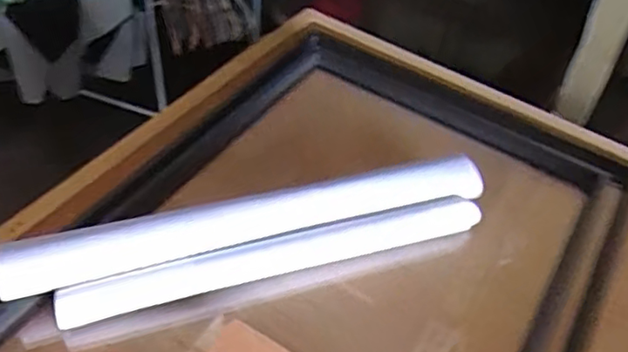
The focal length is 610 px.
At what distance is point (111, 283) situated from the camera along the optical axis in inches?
26.42

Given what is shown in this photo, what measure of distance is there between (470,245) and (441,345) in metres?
0.359

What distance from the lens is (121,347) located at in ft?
2.262

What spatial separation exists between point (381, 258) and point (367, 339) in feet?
4.474

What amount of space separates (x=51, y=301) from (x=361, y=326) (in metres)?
1.503

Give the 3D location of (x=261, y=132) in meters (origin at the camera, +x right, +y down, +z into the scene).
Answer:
(-0.077, -0.064, 0.888)

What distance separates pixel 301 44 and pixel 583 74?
0.603 m

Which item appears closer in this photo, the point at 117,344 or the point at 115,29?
the point at 117,344

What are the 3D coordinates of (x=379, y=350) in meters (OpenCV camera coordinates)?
(0.220, 0.585, 2.039)

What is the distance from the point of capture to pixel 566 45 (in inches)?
47.56

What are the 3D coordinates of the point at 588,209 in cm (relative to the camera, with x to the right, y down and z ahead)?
(36.8, 4.5, 81.7)

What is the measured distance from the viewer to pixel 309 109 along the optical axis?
92.6cm

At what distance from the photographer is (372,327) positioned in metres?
2.030

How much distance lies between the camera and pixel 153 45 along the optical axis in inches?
67.20

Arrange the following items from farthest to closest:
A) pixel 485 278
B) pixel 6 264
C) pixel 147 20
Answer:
1. pixel 485 278
2. pixel 147 20
3. pixel 6 264

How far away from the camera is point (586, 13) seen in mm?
1136

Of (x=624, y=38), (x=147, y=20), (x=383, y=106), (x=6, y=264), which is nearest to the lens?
(x=6, y=264)

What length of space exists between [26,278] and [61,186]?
18.5 centimetres

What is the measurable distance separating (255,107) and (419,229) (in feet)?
1.036

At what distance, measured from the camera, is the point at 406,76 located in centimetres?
104.4

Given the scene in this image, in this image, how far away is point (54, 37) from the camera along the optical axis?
140.9 centimetres

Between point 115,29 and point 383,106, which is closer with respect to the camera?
point 383,106
